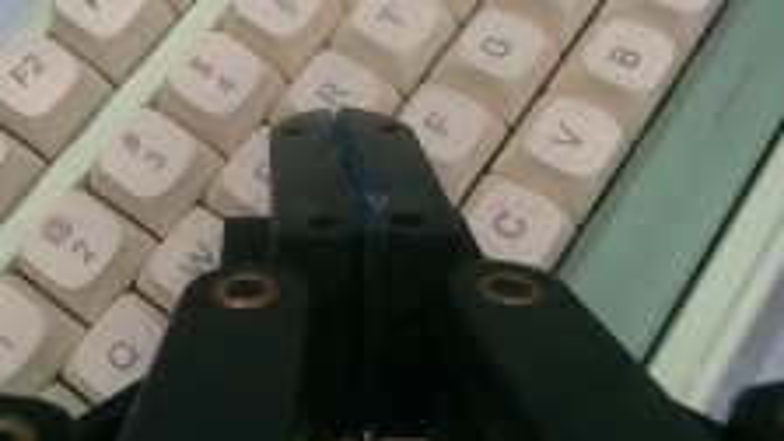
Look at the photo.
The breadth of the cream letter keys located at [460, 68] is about 1.6 centimeters.
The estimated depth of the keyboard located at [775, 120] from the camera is 12.7 centimeters.
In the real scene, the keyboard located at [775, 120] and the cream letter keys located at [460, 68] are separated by 5.3 centimeters, point to point.
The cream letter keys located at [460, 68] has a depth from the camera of 13.3 centimeters.
